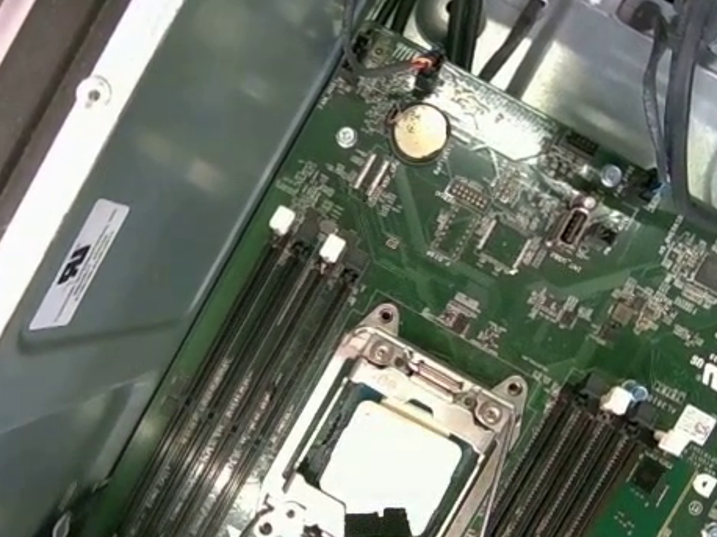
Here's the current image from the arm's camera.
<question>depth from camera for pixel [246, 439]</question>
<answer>Pixel [246, 439] sits about 23.3 centimetres away.</answer>
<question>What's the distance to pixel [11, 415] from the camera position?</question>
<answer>Looks like 13.2 centimetres.</answer>
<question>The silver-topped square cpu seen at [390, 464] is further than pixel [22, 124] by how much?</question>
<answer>My estimate is 13.7 centimetres.</answer>
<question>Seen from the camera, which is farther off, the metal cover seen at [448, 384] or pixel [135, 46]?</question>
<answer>Probably the metal cover seen at [448, 384].</answer>
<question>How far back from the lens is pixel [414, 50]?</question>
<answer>About 24.0 centimetres.</answer>
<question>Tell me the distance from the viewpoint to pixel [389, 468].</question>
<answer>Approximately 22.5 centimetres.</answer>
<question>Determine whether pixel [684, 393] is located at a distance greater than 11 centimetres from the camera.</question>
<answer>Yes.</answer>
